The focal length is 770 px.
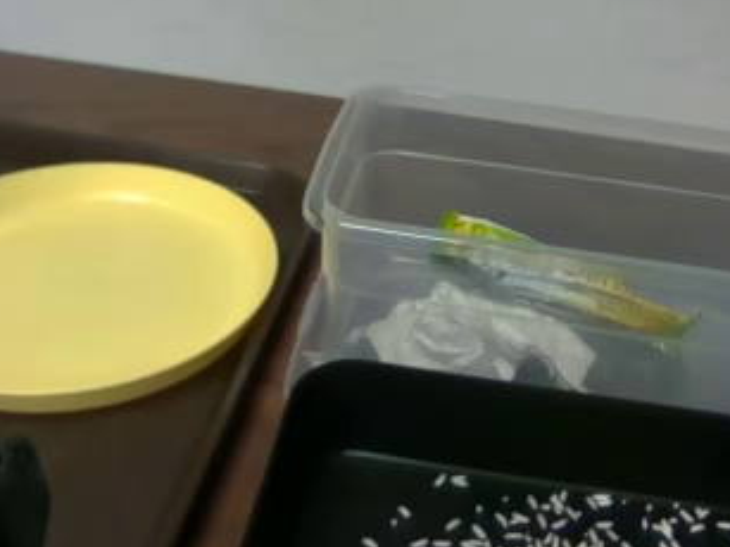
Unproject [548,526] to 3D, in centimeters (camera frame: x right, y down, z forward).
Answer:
(6.9, 9.5, 29.3)

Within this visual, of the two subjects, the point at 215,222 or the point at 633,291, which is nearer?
the point at 633,291

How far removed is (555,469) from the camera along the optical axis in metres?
0.308

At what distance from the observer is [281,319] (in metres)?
0.383

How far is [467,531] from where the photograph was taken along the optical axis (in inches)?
11.49

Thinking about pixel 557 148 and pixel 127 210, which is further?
pixel 127 210

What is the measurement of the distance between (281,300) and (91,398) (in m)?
0.100

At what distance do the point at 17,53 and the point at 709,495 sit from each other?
594 mm

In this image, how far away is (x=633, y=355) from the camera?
1.061 ft

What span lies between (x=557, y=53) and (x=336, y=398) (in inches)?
14.37

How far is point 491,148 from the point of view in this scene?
368 millimetres

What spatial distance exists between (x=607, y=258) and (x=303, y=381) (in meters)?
0.124

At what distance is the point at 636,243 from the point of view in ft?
1.279

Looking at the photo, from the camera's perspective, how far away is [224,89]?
1.979 ft

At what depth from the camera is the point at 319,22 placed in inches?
22.63

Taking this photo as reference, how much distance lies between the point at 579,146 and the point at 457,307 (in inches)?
4.25

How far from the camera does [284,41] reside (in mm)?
588

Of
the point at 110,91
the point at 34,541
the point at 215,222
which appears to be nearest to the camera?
the point at 34,541

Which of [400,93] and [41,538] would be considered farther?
[400,93]

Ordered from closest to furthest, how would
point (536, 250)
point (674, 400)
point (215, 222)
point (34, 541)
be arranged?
point (34, 541) < point (536, 250) < point (674, 400) < point (215, 222)

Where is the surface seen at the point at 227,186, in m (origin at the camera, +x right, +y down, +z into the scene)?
(-0.083, -0.053, 0.473)

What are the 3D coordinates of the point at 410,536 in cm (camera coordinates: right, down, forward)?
(1.7, 9.6, 28.9)

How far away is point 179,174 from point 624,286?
0.858 feet
